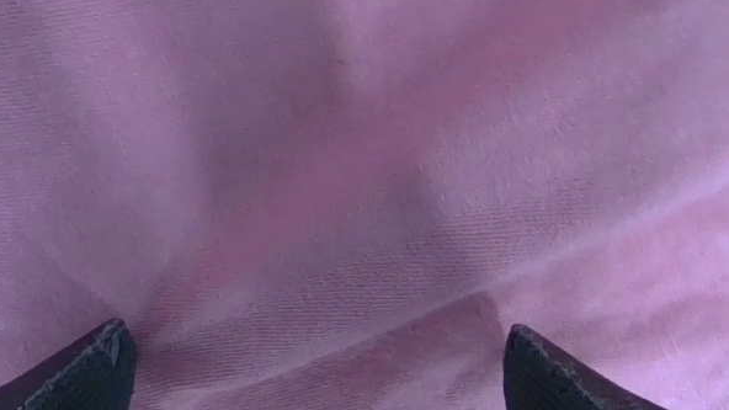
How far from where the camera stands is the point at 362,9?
0.131 m

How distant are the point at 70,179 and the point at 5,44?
2.4cm

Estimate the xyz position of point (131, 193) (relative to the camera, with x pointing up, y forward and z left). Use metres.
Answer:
(0.002, 0.136, 0.041)

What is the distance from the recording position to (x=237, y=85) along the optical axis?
13.4 cm

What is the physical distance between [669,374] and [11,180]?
13.0 centimetres

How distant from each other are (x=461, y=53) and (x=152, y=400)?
0.277ft

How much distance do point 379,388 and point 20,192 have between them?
0.076m

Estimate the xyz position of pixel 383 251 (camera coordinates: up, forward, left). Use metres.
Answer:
(-0.008, 0.142, -0.003)

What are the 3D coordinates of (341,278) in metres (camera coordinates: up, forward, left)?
(-0.013, 0.143, 0.004)

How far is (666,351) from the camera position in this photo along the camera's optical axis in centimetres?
16.1

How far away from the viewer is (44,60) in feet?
0.413

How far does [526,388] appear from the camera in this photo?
0.129 meters

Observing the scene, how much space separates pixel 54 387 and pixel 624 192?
0.327 feet

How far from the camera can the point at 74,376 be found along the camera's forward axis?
0.360 feet

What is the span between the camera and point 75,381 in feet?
0.363

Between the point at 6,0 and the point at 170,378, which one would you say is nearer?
the point at 6,0

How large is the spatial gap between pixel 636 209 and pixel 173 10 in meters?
0.087

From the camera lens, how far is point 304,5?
13.0 centimetres

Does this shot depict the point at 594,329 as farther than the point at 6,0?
Yes

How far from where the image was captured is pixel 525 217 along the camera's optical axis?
0.468 ft
